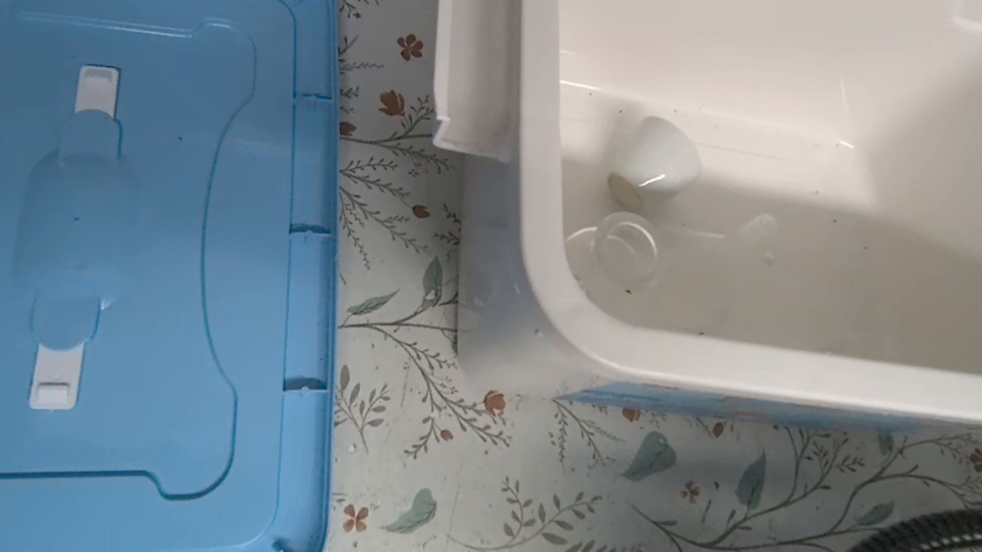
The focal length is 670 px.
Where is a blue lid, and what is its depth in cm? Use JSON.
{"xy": [12, 285], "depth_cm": 30.7}
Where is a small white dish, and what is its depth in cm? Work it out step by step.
Position in the image: (655, 151)
Endpoints: (633, 127), (668, 197)
Size in pixels = sqrt((668 - 633)^2 + (197 - 127)^2) = 78 px
Physical size ≈ 4.1 cm
Depth = focal length * physical size / size in pixels = 670 * 4.1 / 78 = 35.2 cm
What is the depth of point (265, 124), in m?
0.361
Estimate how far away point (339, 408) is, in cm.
32.8
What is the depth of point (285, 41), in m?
0.379
